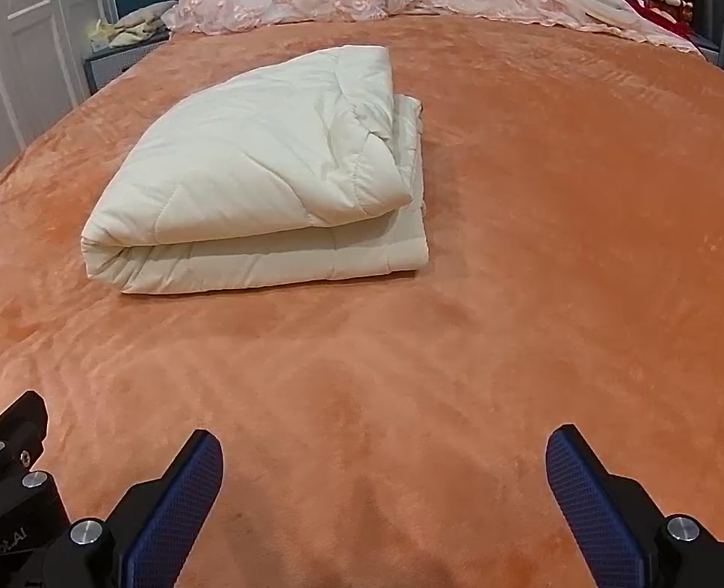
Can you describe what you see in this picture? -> A folded off-white quilt lies on a large orange bed covering, with pale pink ruffled fabric at the far end and two dark gripper fingers in the foreground.
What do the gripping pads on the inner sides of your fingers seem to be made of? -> They seem to be made of a textured, rubber-like material.
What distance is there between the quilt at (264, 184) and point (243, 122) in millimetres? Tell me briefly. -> Estimated: 67 mm.
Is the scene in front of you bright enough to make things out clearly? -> Yes, the scene is lit well enough to make out the main things clearly.
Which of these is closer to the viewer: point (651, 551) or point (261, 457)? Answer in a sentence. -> That would be point (651, 551).
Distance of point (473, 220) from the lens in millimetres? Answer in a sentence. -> I'd say 380 mm.
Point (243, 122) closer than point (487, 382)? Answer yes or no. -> no
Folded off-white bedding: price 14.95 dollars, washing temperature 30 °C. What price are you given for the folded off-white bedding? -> The price given is 14.95 dollars.
